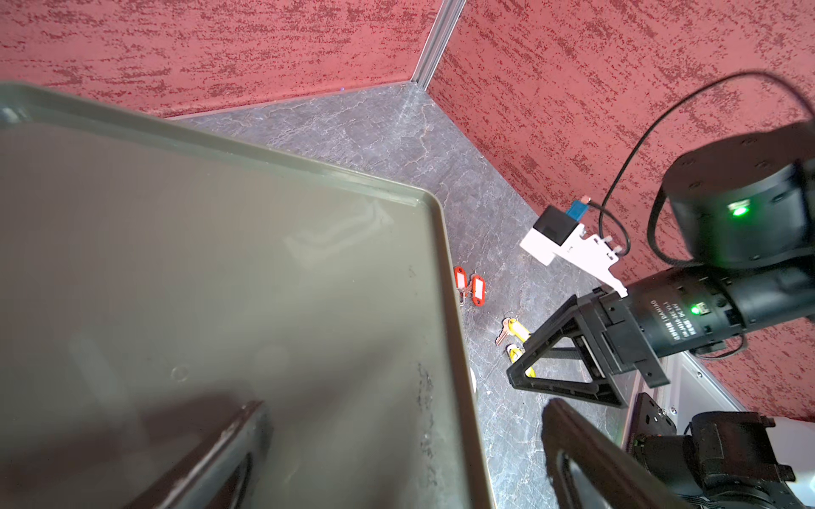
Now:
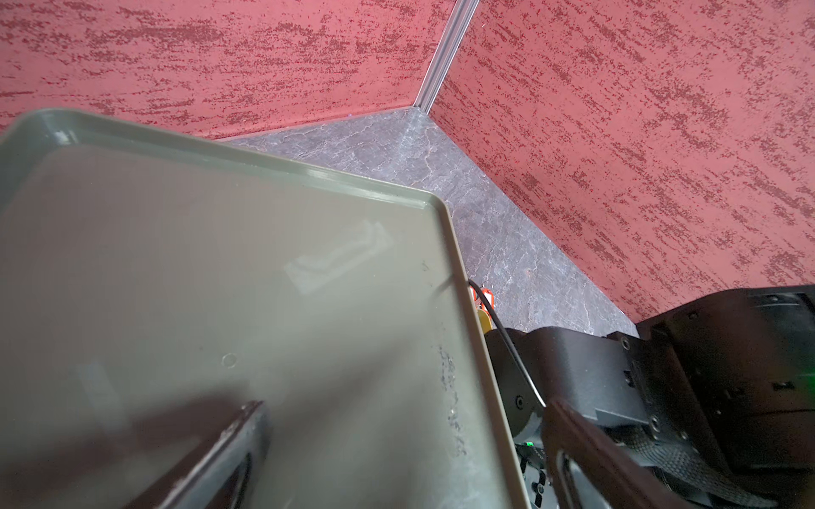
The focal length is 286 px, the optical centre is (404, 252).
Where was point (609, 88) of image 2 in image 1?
[616, 65]
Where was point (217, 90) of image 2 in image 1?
[195, 59]
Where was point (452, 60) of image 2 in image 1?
[452, 31]
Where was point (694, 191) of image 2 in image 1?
hidden
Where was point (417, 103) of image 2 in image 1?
[414, 78]
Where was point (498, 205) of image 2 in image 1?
[495, 188]
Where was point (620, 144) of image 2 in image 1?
[625, 126]
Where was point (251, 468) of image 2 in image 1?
on the gripper
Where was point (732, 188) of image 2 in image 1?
hidden
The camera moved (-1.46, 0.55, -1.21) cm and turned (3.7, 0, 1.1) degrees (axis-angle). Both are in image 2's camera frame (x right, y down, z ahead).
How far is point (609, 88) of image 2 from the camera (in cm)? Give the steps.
Match in image 1: (616, 65)
Lens distortion: small, but non-square pixels can throw off triangulation
Depth ~ 52.2 cm
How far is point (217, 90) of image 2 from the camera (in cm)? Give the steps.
Match in image 1: (195, 59)
Lens distortion: small, but non-square pixels can throw off triangulation
Depth ~ 39.6 cm
